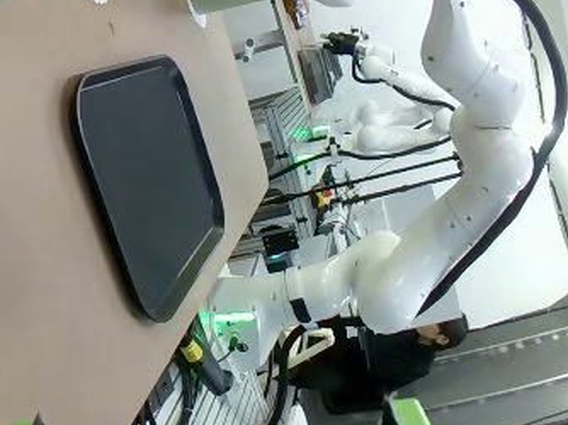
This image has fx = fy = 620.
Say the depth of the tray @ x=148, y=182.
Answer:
About 66.6 cm from the camera.
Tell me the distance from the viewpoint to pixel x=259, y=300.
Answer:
Somewhere near 115.3 cm.
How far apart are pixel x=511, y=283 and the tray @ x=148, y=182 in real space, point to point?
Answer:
Somewhere around 387.6 cm.
